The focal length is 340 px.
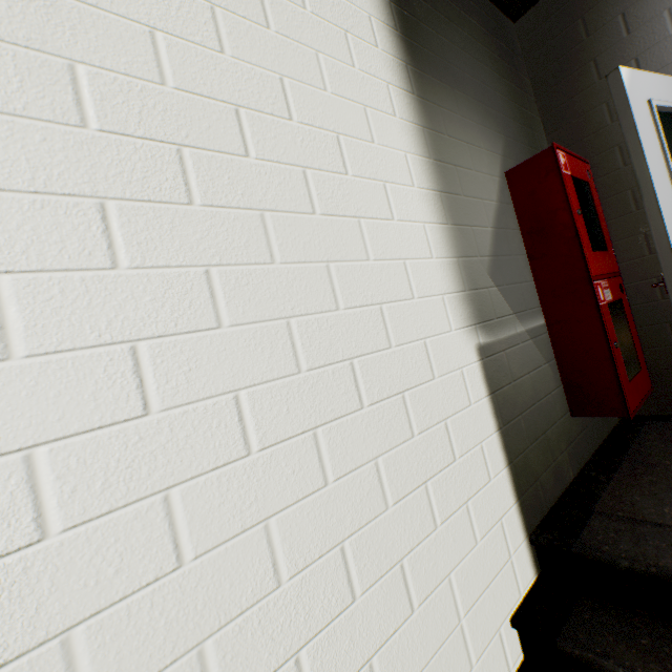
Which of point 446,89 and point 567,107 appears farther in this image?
point 567,107

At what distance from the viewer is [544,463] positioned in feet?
5.81

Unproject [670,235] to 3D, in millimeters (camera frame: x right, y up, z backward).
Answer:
(1637, 491, -1645)

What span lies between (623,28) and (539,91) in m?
0.55

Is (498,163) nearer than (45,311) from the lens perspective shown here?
No

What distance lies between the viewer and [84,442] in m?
0.67

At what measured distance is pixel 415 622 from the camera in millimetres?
1074

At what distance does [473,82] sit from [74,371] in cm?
259

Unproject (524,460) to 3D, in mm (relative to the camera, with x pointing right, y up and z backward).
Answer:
(928, -613, -1654)

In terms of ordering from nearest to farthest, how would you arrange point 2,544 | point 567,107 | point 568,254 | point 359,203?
1. point 2,544
2. point 359,203
3. point 568,254
4. point 567,107

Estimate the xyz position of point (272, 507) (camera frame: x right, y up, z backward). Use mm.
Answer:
(-164, -443, -867)

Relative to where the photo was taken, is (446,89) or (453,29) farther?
(453,29)

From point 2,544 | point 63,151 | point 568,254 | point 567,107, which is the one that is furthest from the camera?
point 567,107

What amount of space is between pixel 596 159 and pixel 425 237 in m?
2.11

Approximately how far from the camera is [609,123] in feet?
8.09

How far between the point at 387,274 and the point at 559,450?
1.51 metres

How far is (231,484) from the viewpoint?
0.82m

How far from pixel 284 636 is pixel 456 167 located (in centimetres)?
204

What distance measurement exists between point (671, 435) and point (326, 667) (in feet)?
8.36

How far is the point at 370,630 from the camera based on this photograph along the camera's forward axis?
0.97m

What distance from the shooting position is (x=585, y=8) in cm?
247

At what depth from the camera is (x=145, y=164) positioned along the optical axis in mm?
833

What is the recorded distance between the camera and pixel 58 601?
604 mm
